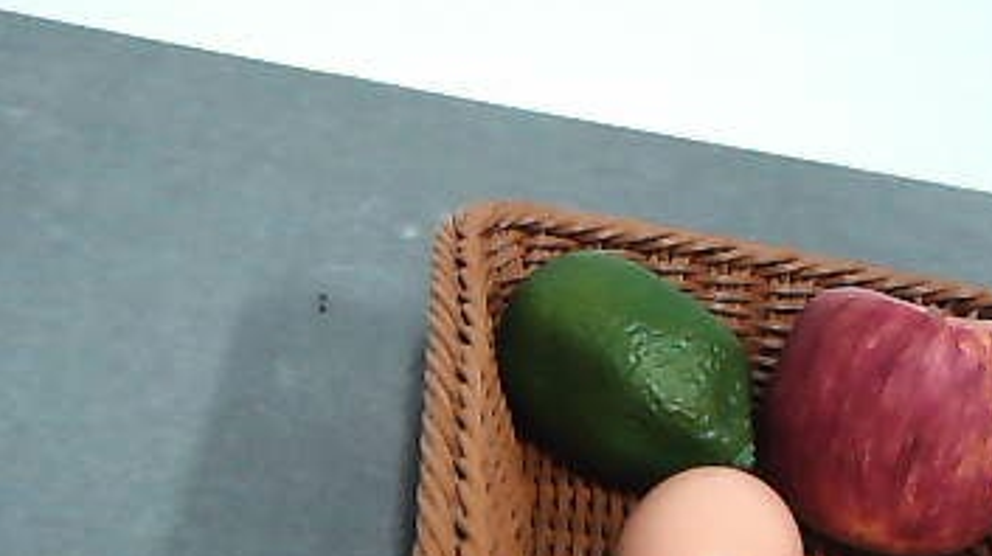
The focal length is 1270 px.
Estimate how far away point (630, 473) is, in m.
0.359
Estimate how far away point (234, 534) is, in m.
0.345
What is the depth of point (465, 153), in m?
0.645
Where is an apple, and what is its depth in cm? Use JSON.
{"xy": [906, 411], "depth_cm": 32.9}
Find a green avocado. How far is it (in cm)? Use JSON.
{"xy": [625, 377], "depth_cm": 35.0}
